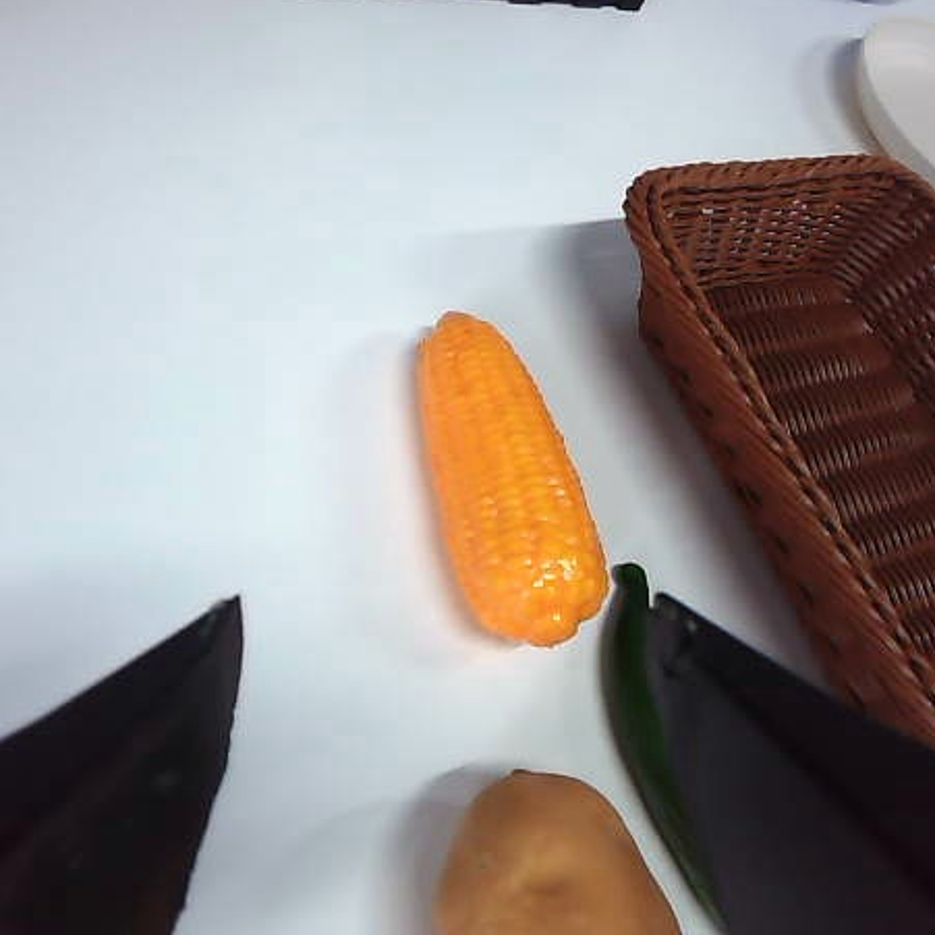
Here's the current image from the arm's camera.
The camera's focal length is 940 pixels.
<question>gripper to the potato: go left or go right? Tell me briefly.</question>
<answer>Looks like right.</answer>
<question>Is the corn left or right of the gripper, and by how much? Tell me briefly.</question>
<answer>About 20 millimeters to the right.</answer>
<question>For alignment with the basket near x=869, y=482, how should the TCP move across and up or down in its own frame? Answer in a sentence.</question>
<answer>Go 185 millimeters to the right and 91 millimeters down.</answer>
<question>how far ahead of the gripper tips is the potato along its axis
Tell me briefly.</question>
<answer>72 millimeters in the pointing direction.</answer>
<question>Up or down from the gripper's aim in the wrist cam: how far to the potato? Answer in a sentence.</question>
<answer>Jog 113 millimeters down.</answer>
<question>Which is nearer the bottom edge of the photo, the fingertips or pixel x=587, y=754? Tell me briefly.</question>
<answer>Pixel x=587, y=754 is nearer the bottom of the photo than the fingertips.</answer>
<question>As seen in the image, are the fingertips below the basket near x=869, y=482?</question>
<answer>Yes.</answer>
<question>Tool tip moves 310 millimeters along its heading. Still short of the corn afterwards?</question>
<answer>No</answer>
